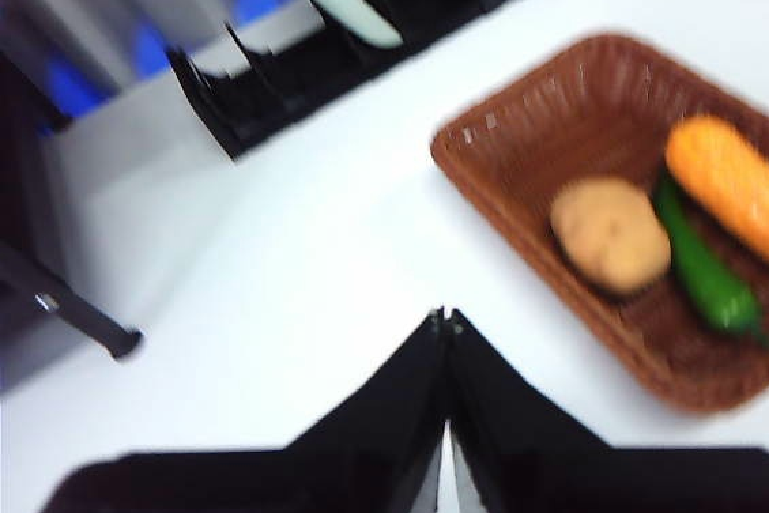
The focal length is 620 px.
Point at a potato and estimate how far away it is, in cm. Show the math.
Location: (606, 225)
Edges: (568, 256), (652, 211)
Size in pixels = √((652 − 568)² + (256 − 211)²) = 95 px
Physical size ≈ 6.0 cm
Depth = focal length × physical size / size in pixels = 620 × 6.0 / 95 = 39.2 cm
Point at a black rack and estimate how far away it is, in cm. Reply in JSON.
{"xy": [242, 108], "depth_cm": 65.6}
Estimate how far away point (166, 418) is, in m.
0.470
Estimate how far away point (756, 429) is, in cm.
36.3
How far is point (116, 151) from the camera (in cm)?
69.0
